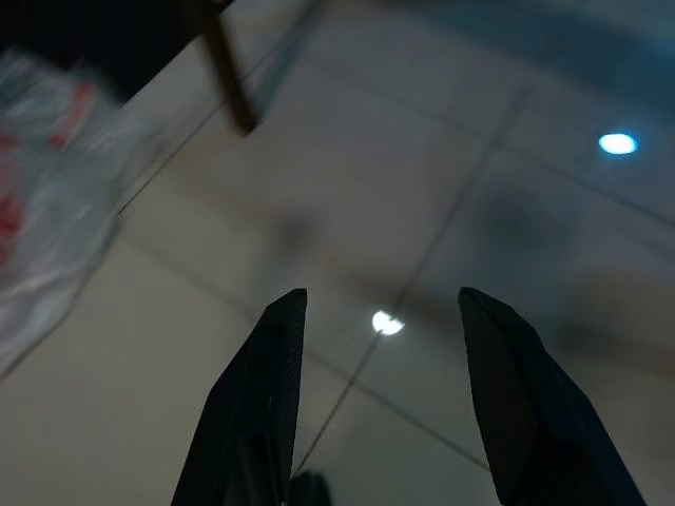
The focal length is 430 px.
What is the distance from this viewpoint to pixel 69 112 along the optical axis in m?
0.966

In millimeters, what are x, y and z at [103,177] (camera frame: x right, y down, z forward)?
(-481, -139, 893)

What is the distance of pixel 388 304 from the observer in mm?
776

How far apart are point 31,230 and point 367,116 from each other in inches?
27.29

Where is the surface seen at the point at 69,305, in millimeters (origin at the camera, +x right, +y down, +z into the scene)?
(-506, 116, 816)

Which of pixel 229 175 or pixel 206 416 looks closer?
pixel 206 416

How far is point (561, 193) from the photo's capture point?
85.7 cm

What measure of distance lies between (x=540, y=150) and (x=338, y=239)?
0.467 metres

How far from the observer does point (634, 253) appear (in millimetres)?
821

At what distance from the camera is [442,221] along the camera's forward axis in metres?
0.838

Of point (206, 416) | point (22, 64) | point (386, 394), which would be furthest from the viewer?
point (22, 64)

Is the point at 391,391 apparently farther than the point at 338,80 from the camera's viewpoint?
No

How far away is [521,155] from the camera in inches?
35.12

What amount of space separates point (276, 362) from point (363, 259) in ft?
2.426

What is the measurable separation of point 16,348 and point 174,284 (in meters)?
0.302

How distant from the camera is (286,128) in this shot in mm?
949

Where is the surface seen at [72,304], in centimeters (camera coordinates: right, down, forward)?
(-50.1, 11.4, 81.8)

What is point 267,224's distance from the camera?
854 millimetres

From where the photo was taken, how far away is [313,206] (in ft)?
2.832

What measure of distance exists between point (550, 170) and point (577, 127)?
0.128m

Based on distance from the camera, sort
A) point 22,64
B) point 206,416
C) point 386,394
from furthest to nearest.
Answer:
point 22,64
point 386,394
point 206,416

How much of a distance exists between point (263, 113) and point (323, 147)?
170 millimetres
